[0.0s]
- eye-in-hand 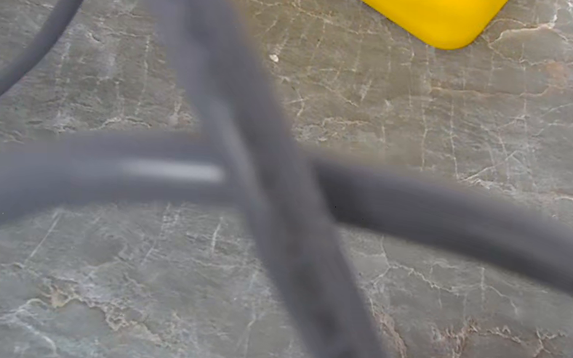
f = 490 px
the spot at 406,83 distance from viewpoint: 9.4 in
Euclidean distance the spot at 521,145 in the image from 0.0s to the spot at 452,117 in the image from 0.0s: 1.4 in
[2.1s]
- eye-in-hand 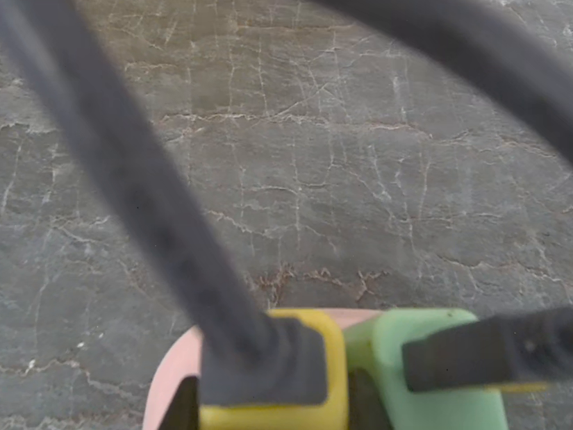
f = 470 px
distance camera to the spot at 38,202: 6.8 in
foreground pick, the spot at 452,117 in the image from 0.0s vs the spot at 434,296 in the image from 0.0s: the spot at 434,296 in the image from 0.0s
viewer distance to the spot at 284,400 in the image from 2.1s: 3.2 in
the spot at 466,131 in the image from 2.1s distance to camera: 8.2 in
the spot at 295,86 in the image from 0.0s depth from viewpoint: 9.7 in
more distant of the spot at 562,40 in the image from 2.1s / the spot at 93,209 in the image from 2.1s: the spot at 562,40 in the image from 2.1s
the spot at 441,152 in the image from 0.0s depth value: 8.6 in
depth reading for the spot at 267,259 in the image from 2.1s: 7.0 in
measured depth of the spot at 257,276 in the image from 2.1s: 6.9 in
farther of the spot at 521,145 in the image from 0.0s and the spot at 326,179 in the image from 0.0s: the spot at 521,145 in the image from 0.0s
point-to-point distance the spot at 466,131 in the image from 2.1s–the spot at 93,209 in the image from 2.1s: 6.2 in
